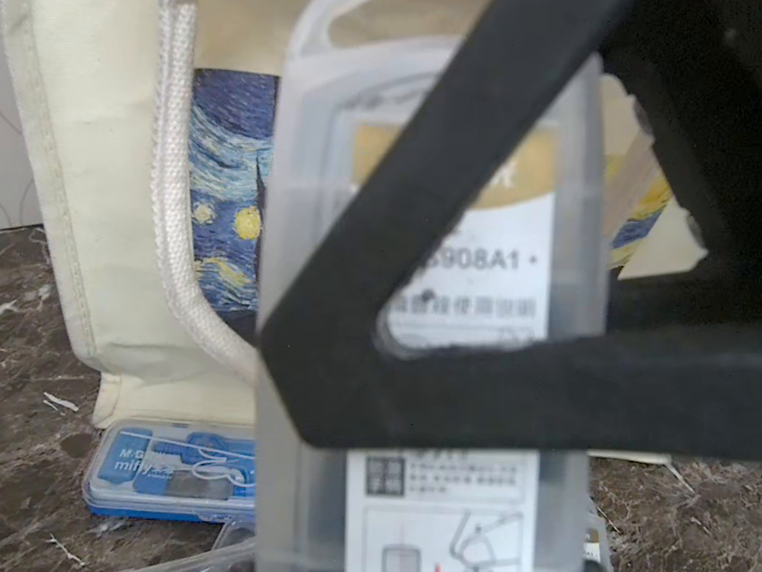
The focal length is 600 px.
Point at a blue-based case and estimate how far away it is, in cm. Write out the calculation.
Location: (164, 469)
Opposite edges: (167, 518), (173, 424)
Apparent size = √((173 − 167)² + (518 − 424)²) = 94 px
Real size ≈ 4.8 cm
Depth = focal length × real size / apparent size = 600 × 4.8 / 94 = 30.6 cm
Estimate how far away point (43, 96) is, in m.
0.243
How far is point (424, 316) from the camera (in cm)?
6.9
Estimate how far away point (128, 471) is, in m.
0.318
